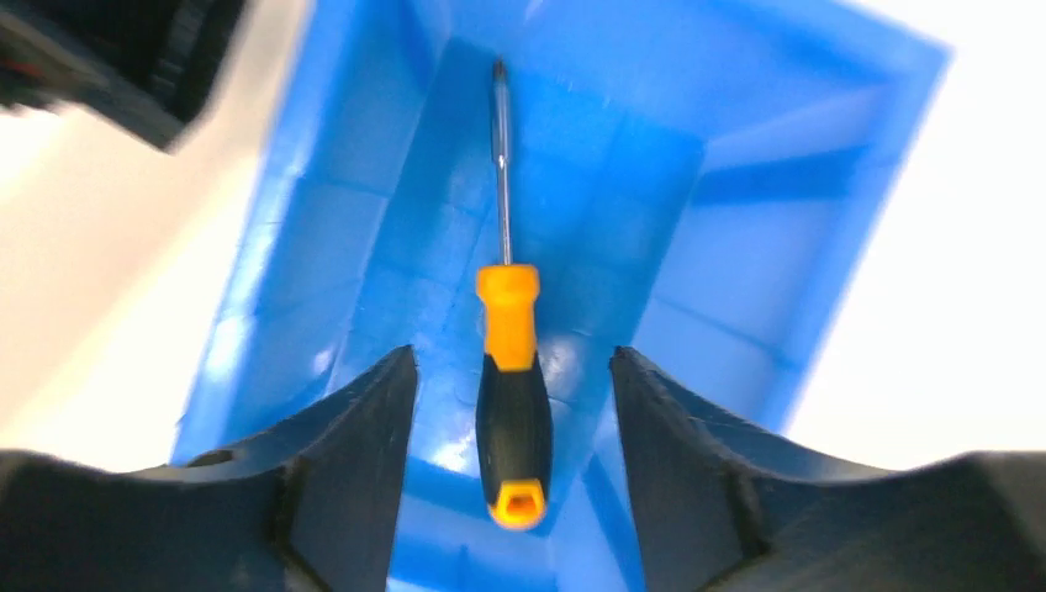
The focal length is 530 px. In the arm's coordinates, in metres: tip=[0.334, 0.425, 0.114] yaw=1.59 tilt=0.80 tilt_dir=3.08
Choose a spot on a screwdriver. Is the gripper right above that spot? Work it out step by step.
Screwdriver: at (513, 413)
Going straight down, the gripper lands at: (501, 322)
Gap right in the image ≈ 0.004 m
Gap up in the image ≈ -0.037 m
Image right, in the arm's axes = (cos(yaw), sin(yaw)) = (cos(1.59), sin(1.59)) = (-0.019, 1.000)
Image up, in the arm's axes = (-sin(yaw), cos(yaw)) = (-1.000, -0.019)
Move = gap right · image right + gap up · image up = 0.004 · (-0.019, 1.000) + (-0.037) · (-1.000, -0.019) = (0.037, 0.005) m
Goal = tip + move = (0.334, 0.425) + (0.037, 0.005) = (0.371, 0.430) m
Distance to move = √(0.037² + 0.005²) = 0.037 m
Lined up (within 0.02 m)? 0.037 ≥ 0.02, so no
